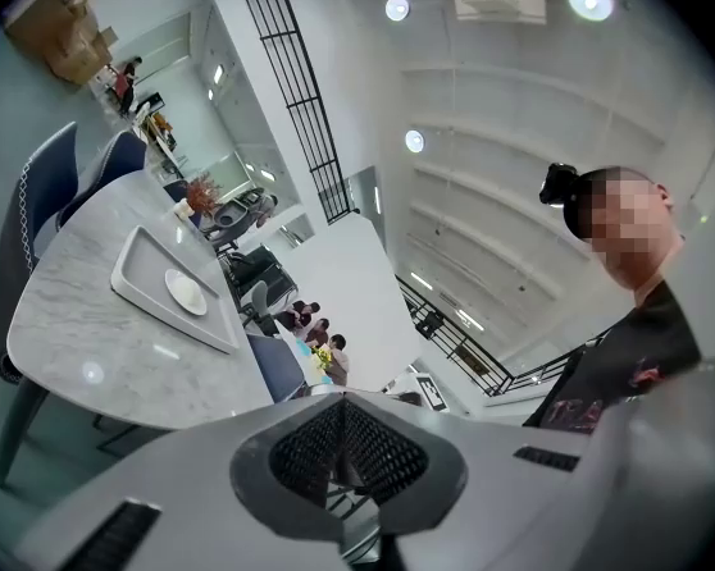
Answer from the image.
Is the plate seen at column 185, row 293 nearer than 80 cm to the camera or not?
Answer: Yes.
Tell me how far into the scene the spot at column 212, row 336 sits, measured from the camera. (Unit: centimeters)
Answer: 39.5 cm, roughly.
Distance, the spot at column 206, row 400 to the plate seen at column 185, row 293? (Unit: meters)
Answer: It's about 0.314 m.
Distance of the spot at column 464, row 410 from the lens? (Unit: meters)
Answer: Roughly 3.603 m from the viewpoint.
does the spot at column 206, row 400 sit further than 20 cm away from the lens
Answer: Yes.
